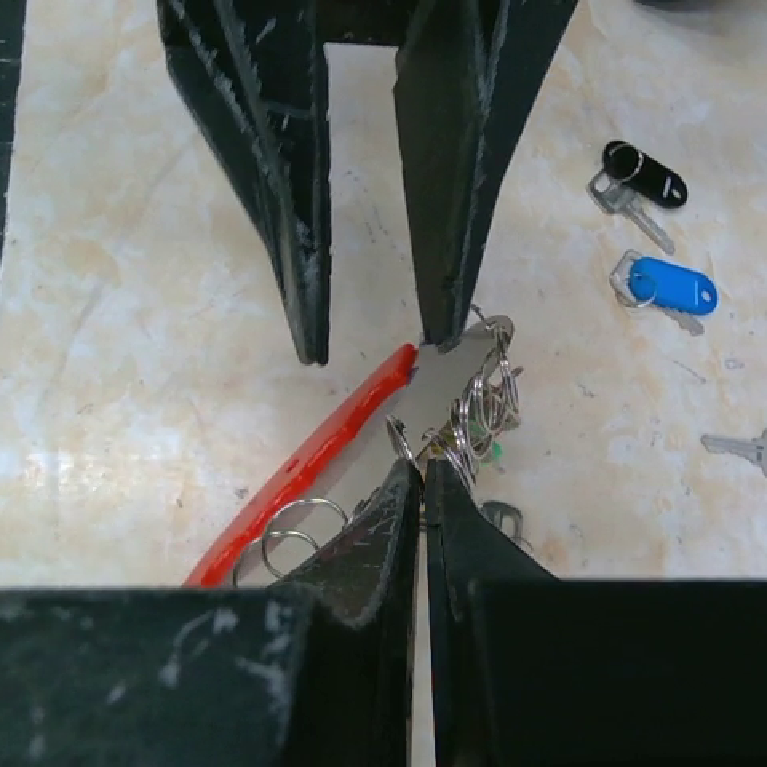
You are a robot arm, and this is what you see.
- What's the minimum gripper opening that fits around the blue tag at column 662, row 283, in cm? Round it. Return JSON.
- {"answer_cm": 2}
